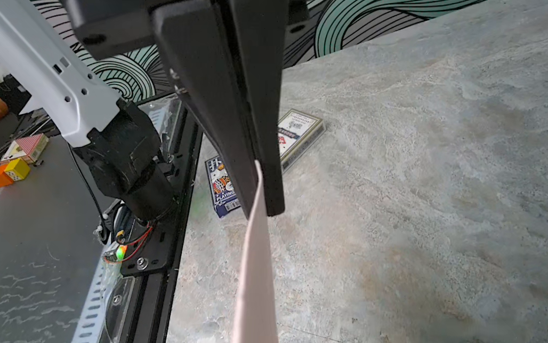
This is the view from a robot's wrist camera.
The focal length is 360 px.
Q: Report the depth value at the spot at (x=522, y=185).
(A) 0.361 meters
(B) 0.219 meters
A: A
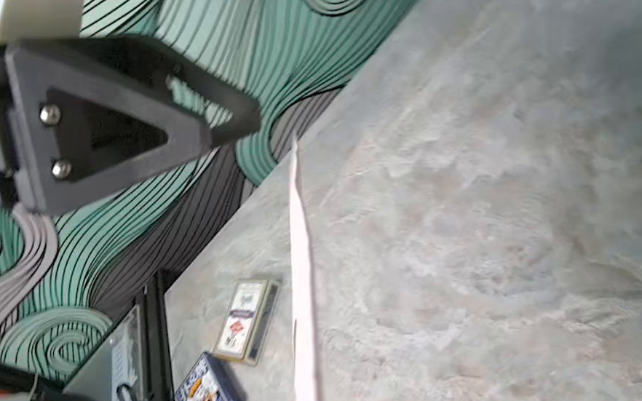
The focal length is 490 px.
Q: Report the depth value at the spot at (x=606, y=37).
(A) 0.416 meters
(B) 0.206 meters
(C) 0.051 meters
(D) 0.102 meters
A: A
